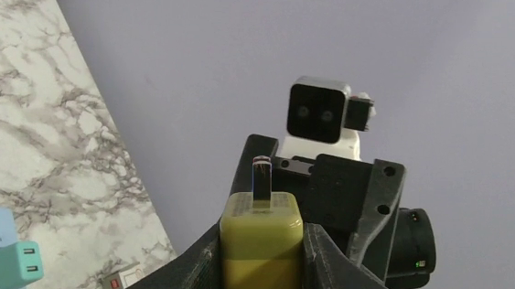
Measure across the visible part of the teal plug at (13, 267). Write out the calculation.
Physical size ~ 4.3 cm
Opposite edges: (6, 246), (20, 288)
Size in the image = sqrt((20 - 6)**2 + (288 - 246)**2) = 44 px
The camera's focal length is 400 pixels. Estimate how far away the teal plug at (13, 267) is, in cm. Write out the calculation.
Distance = focal length * physical size / size in the image = 400 * 4.3 / 44 = 39.1 cm
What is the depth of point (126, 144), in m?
0.79
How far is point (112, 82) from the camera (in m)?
0.77
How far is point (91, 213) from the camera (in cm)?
59.6
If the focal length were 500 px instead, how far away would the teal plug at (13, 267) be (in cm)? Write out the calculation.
Distance = focal length * physical size / size in the image = 500 * 4.3 / 44 = 48.9 cm
